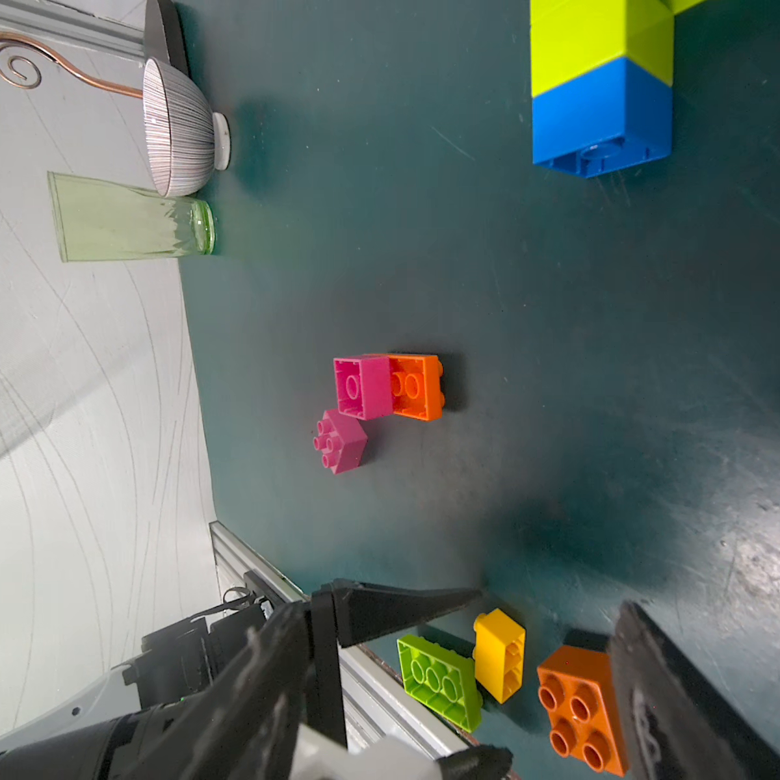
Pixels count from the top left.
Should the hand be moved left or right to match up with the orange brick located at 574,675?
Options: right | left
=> right
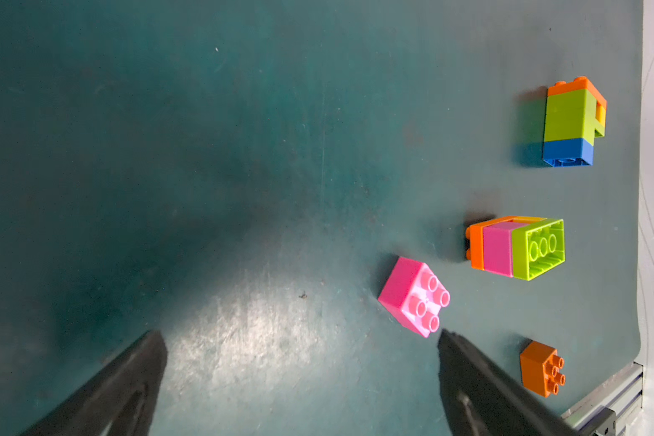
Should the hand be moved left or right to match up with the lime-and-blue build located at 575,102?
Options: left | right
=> right
